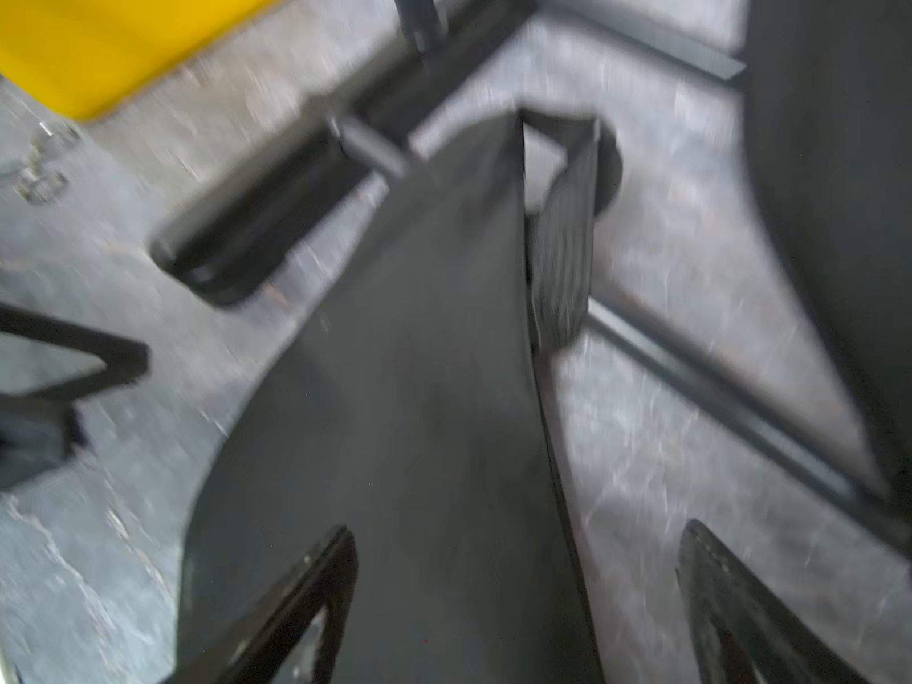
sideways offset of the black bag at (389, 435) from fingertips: left 5cm
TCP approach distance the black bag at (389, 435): 7cm
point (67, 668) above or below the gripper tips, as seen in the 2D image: below
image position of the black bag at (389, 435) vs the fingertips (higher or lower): higher
